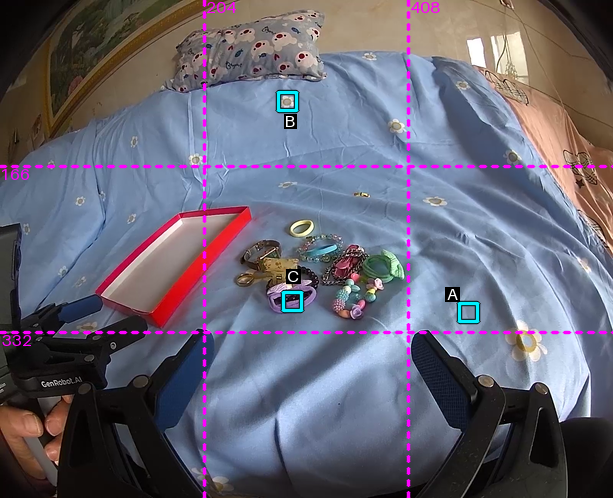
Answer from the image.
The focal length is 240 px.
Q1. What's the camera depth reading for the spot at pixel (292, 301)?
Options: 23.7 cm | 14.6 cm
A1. 23.7 cm

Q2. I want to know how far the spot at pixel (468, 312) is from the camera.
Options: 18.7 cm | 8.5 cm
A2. 18.7 cm

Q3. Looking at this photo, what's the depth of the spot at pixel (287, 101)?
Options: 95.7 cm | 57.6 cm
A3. 57.6 cm

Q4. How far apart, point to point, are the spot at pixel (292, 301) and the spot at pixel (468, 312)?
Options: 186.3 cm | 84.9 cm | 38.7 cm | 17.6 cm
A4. 17.6 cm

